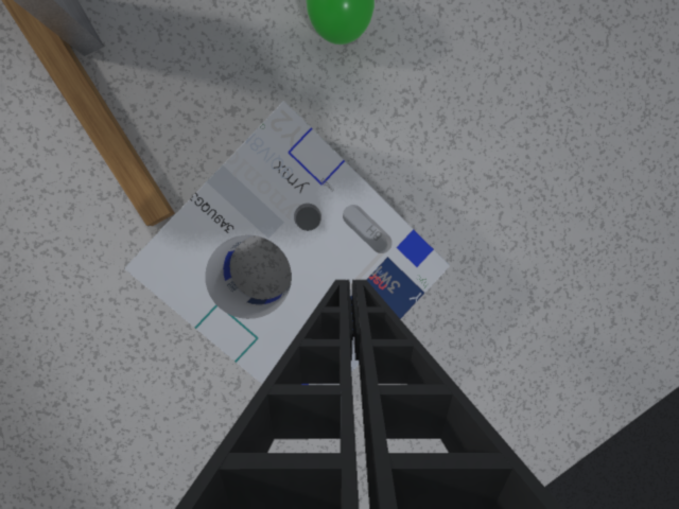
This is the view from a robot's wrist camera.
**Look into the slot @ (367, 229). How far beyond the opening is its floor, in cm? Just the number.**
1.1

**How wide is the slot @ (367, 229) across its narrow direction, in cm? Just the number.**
1.1

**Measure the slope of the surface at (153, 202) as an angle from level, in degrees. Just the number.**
0

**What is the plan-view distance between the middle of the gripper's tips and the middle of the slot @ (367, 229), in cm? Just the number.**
2.9

